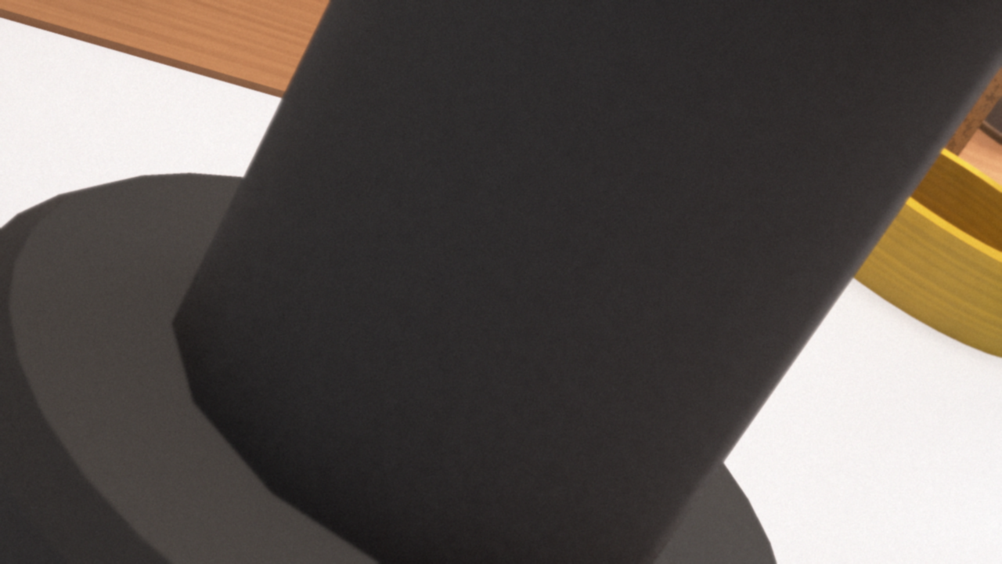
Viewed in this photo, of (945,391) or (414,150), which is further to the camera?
(945,391)

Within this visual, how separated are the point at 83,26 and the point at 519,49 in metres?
0.193

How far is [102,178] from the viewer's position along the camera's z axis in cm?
25.3

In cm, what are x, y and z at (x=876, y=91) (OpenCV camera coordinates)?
(3.0, -1.5, 12.5)

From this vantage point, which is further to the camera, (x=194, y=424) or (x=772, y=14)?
(x=194, y=424)

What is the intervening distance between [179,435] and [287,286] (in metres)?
0.017

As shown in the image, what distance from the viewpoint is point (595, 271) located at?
0.129m

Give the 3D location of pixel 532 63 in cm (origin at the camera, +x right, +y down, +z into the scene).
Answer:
(0.3, -1.7, 12.4)

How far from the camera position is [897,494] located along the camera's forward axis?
12.02 inches

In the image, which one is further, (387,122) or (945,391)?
(945,391)

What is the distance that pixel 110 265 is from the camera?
0.162m

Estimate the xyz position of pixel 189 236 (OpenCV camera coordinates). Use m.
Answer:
(-0.035, -0.005, 0.176)

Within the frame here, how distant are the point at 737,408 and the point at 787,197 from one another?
25mm

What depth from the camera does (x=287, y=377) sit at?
14.1cm

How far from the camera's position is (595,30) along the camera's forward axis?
0.122 metres

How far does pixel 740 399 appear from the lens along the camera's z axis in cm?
14.4

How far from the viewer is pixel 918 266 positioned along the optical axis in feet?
1.301

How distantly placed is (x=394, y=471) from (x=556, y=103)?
0.122 feet

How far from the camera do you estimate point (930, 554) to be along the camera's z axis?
0.950 feet

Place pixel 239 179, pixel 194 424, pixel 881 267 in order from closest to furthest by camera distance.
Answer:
pixel 194 424 → pixel 239 179 → pixel 881 267

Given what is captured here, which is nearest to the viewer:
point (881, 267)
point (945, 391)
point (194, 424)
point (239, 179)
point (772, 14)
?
point (772, 14)

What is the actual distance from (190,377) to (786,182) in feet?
0.201
